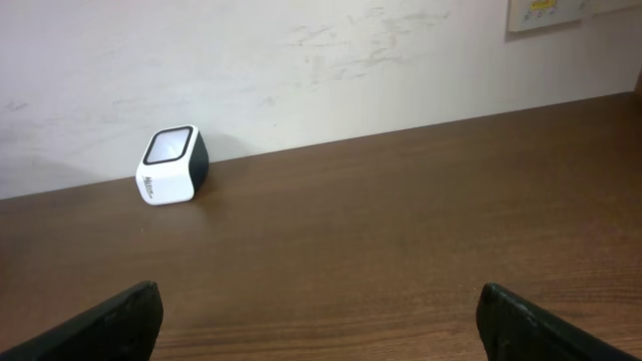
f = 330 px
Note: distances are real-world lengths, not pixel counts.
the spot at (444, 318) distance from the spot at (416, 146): 328 mm.
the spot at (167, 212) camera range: 504 mm.
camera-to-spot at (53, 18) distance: 516 mm.
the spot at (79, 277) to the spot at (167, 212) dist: 140 mm.
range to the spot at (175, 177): 500 mm.
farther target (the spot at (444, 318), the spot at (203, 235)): The spot at (203, 235).
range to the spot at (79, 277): 401 mm.
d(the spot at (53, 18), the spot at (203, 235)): 435 mm.
